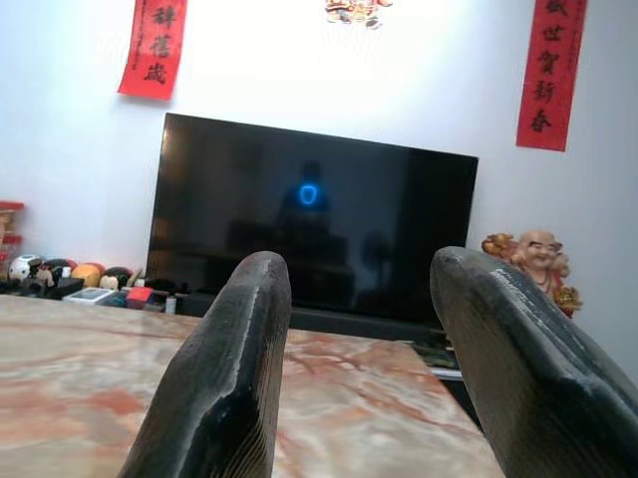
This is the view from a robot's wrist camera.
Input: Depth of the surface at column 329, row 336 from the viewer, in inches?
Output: The surface at column 329, row 336 has a depth from the camera of 32.6 inches.
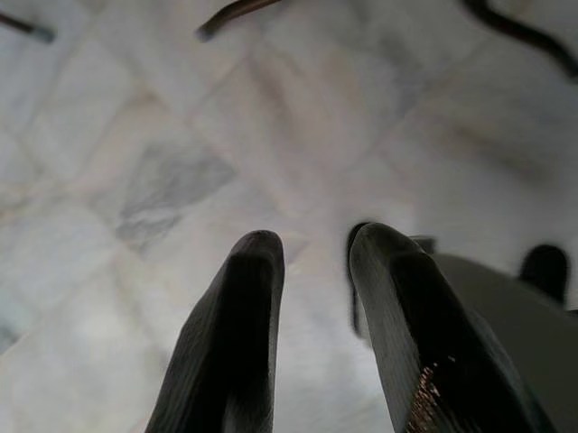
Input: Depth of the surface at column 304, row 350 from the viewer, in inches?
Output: The surface at column 304, row 350 has a depth from the camera of 25.6 inches.
